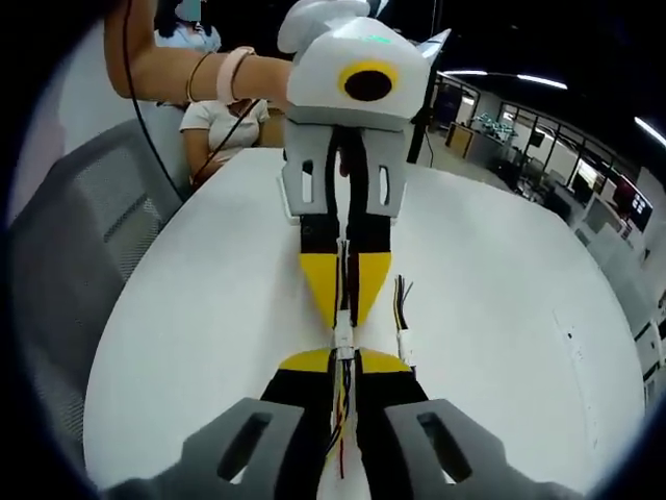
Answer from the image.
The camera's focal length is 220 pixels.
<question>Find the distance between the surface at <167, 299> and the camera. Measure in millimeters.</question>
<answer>162 mm</answer>
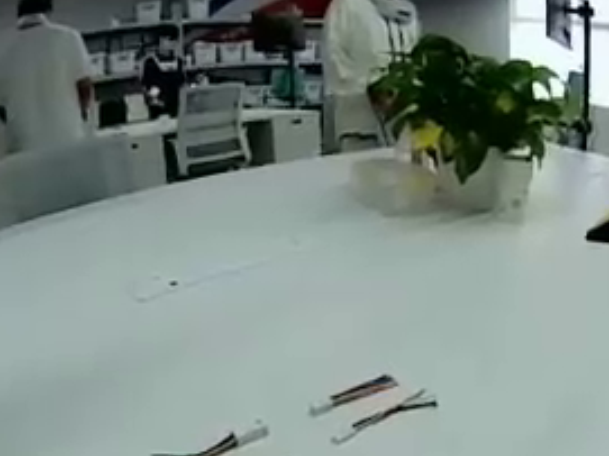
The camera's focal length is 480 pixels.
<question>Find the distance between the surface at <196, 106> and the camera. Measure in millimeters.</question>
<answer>3166 mm</answer>
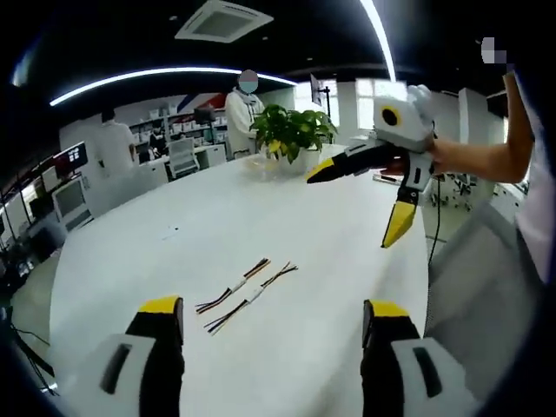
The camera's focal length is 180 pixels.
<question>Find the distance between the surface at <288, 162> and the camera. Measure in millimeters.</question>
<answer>763 mm</answer>
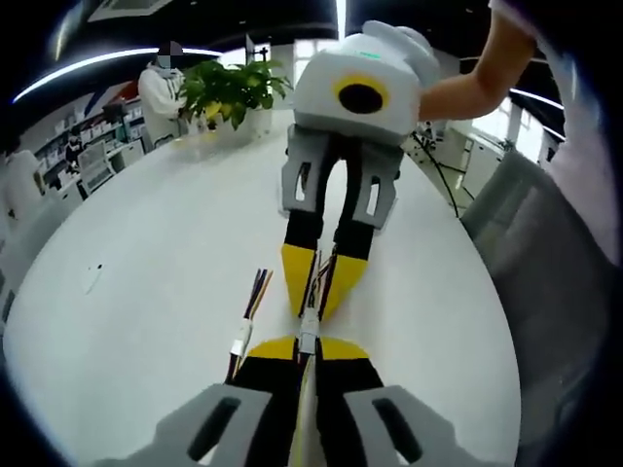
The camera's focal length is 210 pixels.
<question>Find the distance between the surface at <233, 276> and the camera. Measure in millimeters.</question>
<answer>207 mm</answer>
